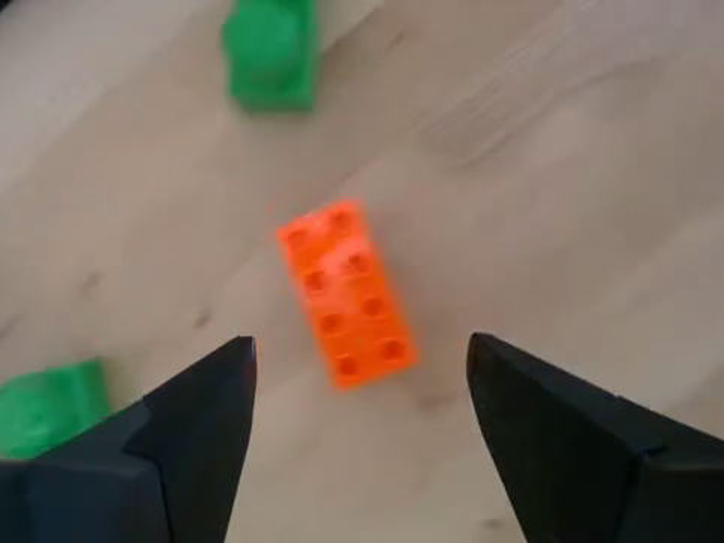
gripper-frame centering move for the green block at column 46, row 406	Left: 10.8 cm, then down: 4.9 cm.
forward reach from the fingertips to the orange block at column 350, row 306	6.0 cm.
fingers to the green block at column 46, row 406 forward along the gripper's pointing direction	5.2 cm.
